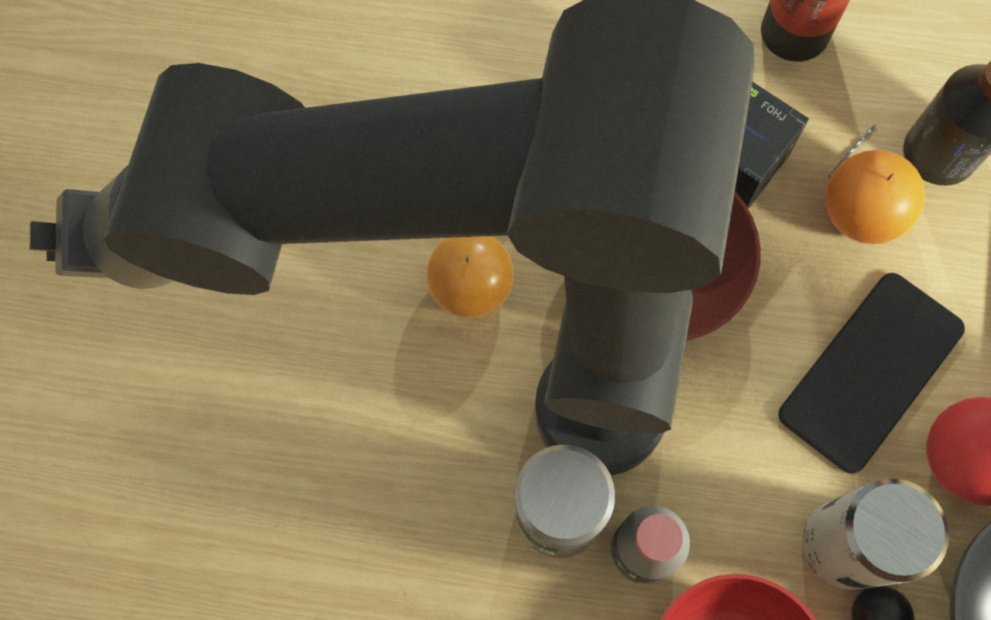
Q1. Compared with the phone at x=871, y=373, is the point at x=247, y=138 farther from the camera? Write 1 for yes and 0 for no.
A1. 0

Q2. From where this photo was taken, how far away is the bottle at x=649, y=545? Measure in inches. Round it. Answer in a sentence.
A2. That's 28 in.

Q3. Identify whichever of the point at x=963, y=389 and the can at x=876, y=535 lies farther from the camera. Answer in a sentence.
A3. The point at x=963, y=389 is more distant.

